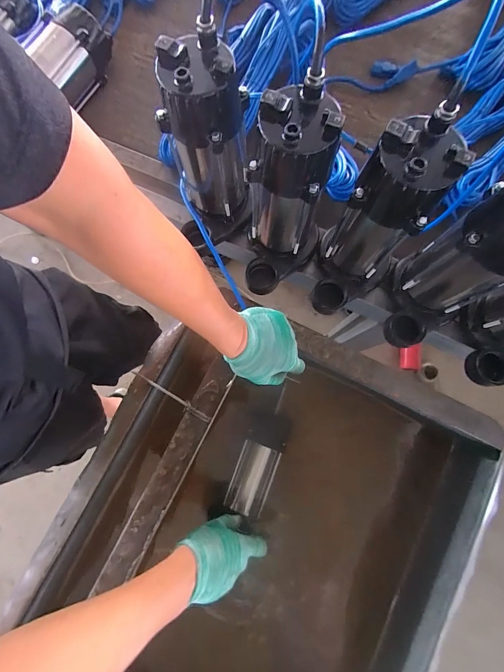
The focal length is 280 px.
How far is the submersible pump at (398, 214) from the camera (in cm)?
37.8
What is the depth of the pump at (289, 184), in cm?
37.9
